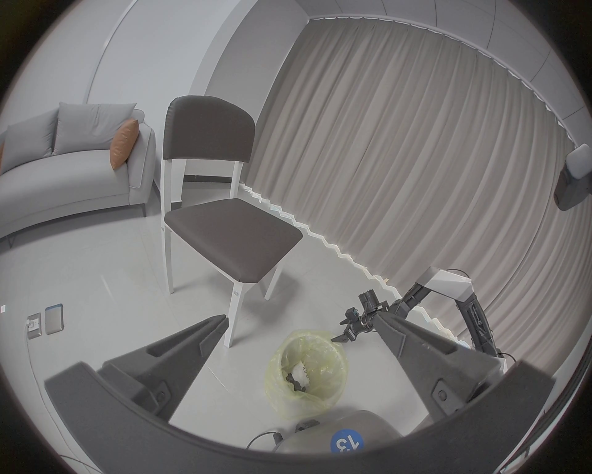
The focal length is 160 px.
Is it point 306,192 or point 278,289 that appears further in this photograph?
point 306,192

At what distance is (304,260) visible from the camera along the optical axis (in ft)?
4.28

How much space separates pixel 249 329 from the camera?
65.1 cm

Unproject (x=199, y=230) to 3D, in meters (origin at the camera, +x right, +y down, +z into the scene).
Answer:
(-0.268, -0.023, 0.402)

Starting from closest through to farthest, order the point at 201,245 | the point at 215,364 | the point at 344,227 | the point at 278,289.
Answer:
1. the point at 201,245
2. the point at 215,364
3. the point at 278,289
4. the point at 344,227

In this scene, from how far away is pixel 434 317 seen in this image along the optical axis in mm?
1191

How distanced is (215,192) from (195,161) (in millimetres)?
478

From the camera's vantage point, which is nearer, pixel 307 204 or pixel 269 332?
pixel 269 332

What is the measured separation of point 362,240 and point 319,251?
441 mm

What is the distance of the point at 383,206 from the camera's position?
137.5 cm

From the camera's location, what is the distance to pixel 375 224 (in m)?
1.43

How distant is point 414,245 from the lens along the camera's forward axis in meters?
1.25

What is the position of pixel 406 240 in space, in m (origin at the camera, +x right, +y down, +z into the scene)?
(1.028, 0.017, 1.307)

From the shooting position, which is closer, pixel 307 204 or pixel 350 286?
pixel 350 286

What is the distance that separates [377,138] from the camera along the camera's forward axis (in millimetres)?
1258

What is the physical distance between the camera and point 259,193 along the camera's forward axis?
2.14 meters

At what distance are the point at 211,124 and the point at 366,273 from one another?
1661 mm

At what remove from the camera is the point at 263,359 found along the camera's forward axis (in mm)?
558

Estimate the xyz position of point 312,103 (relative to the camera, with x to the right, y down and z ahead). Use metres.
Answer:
(0.180, -1.522, 1.466)

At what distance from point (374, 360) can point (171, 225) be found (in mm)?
1133

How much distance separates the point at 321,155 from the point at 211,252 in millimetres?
1634

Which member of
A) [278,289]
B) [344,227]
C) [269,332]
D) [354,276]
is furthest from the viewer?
[344,227]

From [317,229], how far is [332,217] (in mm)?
221
